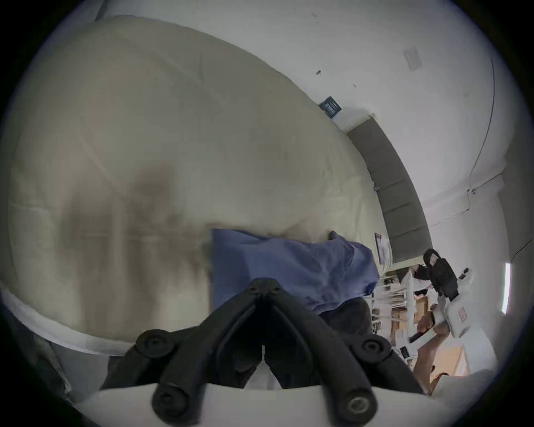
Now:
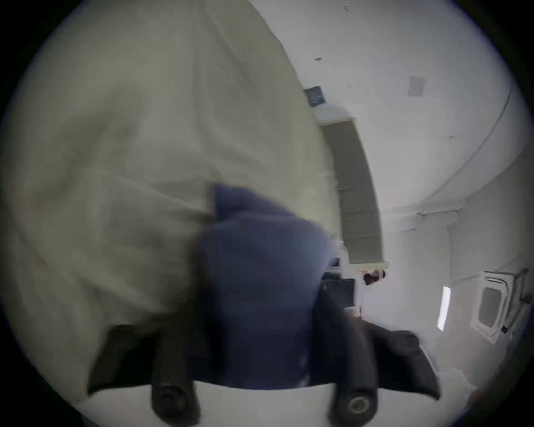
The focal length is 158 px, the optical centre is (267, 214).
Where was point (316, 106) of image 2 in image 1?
[335, 115]
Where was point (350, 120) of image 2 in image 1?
[371, 117]
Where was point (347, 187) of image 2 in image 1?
[383, 185]
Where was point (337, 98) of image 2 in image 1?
[351, 101]
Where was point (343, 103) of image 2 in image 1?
[357, 104]
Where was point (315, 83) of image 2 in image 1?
[325, 95]
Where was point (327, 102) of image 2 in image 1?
[343, 108]
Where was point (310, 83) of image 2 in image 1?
[320, 96]
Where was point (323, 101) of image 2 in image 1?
[339, 108]
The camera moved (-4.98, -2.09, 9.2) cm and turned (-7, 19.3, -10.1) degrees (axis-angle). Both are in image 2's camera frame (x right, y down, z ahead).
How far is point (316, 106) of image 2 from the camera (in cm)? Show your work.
In image 1: (335, 115)
Lens distortion: too large to triangulate
Depth ≈ 105.7 cm
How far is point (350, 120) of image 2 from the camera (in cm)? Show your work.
In image 1: (371, 117)
Lens distortion: too large to triangulate
Depth ≈ 106.9 cm
